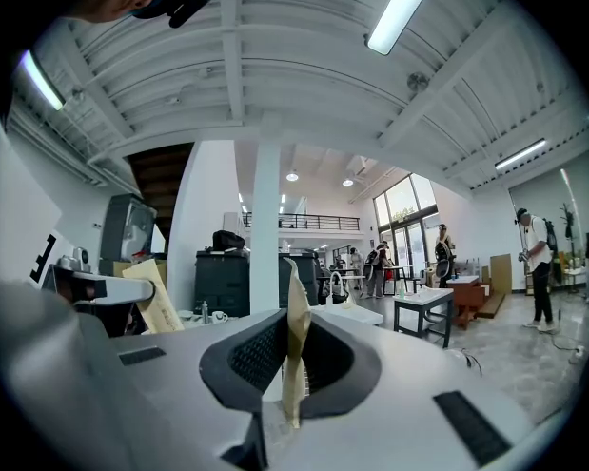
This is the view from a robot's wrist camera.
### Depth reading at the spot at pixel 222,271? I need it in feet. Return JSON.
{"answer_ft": 4.1}

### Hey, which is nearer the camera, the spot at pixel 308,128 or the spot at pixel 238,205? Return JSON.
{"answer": "spot at pixel 308,128"}

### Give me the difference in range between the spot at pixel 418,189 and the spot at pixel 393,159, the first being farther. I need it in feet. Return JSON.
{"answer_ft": 8.3}

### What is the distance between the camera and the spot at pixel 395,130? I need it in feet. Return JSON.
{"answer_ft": 4.4}

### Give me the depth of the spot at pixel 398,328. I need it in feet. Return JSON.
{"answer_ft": 3.8}

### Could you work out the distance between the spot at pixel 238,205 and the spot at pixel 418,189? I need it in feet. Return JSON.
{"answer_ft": 20.4}

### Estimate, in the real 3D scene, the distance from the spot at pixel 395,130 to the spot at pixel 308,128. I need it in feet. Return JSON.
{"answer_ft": 3.6}

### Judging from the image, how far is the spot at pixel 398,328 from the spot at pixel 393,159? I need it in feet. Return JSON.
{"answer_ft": 7.3}

